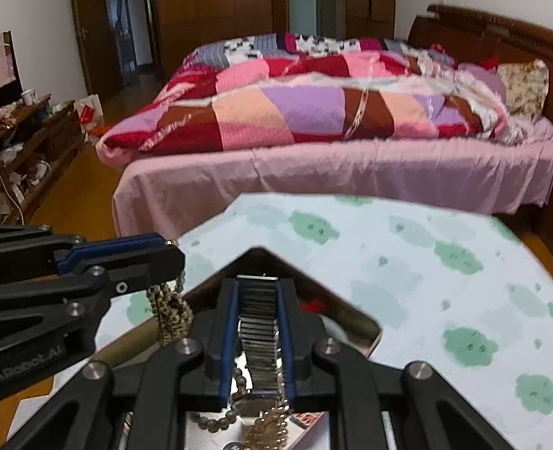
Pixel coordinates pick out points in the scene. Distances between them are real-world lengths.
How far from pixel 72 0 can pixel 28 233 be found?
345.3 centimetres

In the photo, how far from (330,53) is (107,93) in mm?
2731

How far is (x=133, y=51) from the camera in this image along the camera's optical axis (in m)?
3.829

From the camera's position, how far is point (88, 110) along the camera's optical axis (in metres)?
2.306

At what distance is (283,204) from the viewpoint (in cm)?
40.4

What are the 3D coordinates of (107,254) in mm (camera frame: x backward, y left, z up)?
(-123, 78, -14)

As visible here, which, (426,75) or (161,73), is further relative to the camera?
(161,73)

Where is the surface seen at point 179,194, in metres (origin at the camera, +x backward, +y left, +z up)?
(-0.832, 0.278, 0.085)

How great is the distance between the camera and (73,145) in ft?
5.889

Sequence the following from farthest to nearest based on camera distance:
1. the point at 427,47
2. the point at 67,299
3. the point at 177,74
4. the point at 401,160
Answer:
the point at 427,47 → the point at 177,74 → the point at 401,160 → the point at 67,299

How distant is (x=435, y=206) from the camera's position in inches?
38.23

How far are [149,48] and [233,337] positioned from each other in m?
5.159

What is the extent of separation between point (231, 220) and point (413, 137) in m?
0.804

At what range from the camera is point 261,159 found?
0.828 meters

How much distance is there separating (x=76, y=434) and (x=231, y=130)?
0.845 metres

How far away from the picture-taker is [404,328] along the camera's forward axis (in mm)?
267

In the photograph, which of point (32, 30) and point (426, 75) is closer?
point (426, 75)

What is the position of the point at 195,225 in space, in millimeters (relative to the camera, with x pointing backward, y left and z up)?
(-893, 245, -2)

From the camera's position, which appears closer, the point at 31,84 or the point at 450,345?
the point at 450,345

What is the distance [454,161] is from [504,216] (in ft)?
1.753

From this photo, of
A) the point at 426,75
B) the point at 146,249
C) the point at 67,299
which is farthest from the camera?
the point at 426,75

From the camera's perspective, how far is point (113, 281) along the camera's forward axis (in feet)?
0.352

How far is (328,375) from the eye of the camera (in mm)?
74
